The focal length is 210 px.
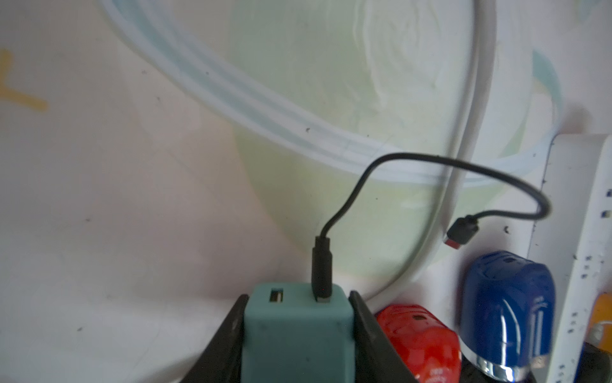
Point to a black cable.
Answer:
(430,158)

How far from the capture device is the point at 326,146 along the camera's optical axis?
10.5 centimetres

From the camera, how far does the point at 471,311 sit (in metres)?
0.138

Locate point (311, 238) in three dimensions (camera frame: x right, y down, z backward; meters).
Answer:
(0.006, 0.025, -0.109)

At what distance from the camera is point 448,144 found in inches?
5.03

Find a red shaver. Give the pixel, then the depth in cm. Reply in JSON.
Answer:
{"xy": [420, 338], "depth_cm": 10.9}

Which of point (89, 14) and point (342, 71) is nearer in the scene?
point (89, 14)

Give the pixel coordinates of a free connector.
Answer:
(462,234)

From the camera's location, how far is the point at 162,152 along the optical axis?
0.085 metres

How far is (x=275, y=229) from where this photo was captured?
103 millimetres

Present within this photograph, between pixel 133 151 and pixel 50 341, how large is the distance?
0.250ft

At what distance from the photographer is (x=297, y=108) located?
9.8 centimetres

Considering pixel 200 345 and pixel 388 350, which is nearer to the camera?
pixel 388 350

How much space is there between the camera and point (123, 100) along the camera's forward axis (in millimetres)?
79

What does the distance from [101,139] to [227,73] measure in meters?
0.052

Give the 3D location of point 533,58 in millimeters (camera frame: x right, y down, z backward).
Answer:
(154, -78, -140)

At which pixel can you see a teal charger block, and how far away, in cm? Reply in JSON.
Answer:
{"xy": [297, 331], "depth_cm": 7.3}

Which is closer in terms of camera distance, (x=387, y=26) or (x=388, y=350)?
(x=388, y=350)

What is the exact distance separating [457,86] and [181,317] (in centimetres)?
18.2

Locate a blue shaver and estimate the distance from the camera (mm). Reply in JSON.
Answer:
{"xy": [506, 311], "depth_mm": 126}

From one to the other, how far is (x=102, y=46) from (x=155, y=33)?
1.8cm

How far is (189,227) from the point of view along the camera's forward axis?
9.2 centimetres
